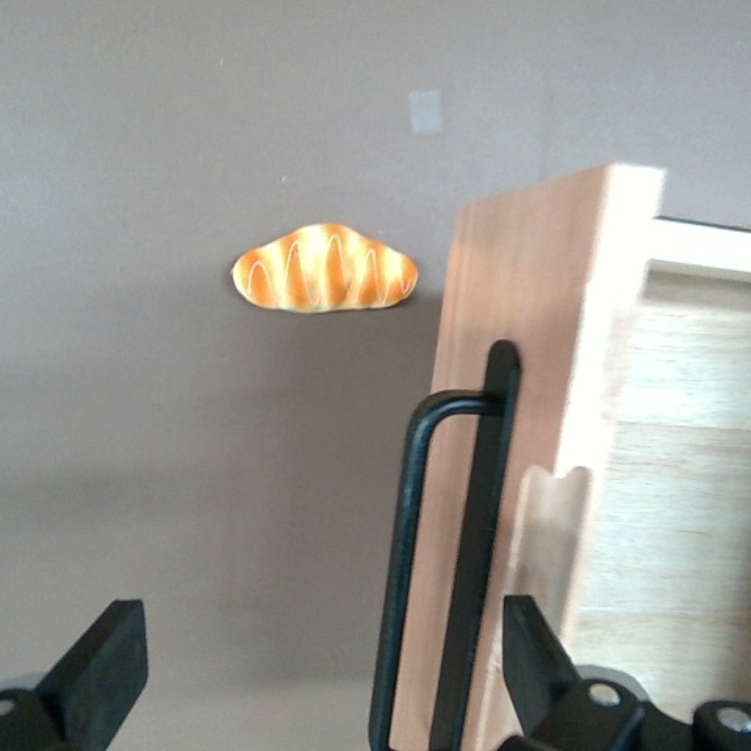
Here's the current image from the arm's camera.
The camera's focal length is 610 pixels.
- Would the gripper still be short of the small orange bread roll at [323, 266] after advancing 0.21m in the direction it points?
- yep
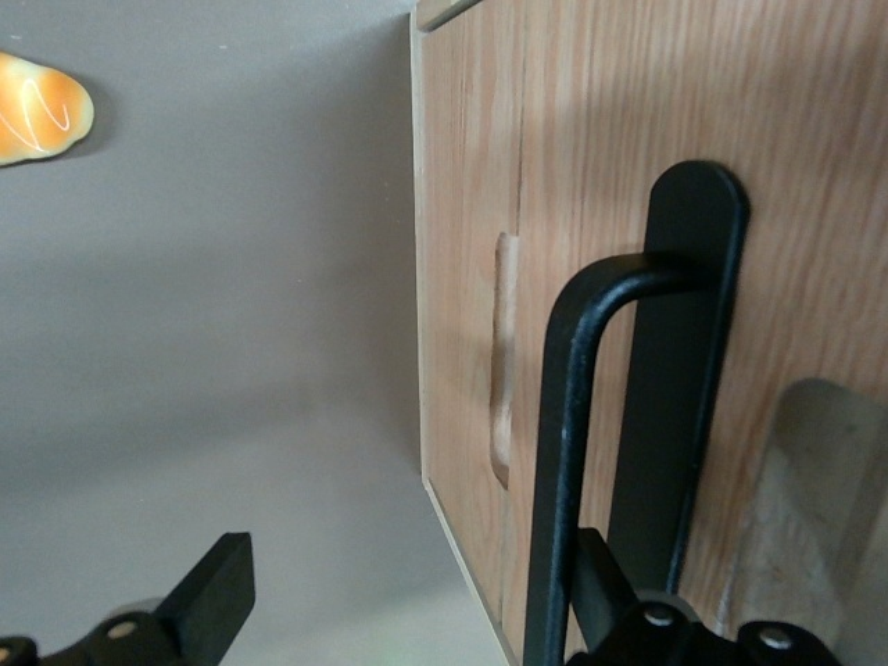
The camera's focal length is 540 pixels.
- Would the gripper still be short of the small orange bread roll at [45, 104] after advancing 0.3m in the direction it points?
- nope
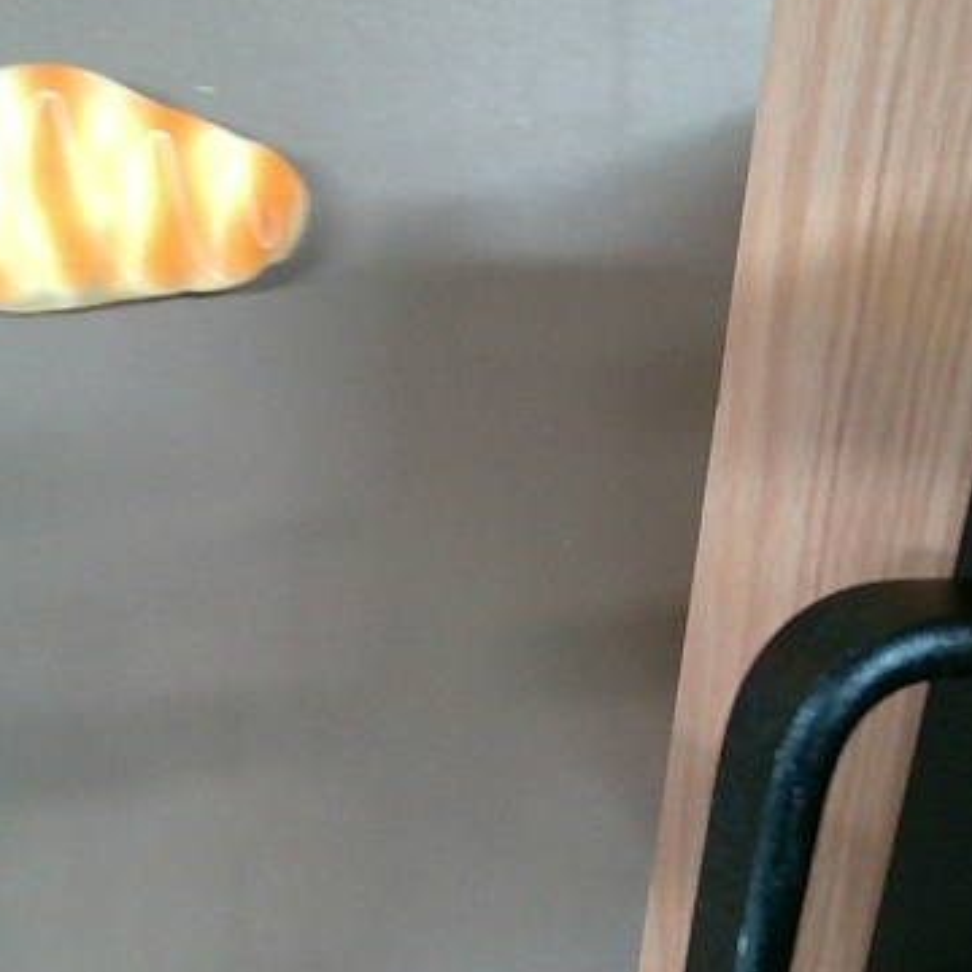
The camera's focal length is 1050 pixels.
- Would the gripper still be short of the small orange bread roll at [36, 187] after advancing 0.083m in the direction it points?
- yep
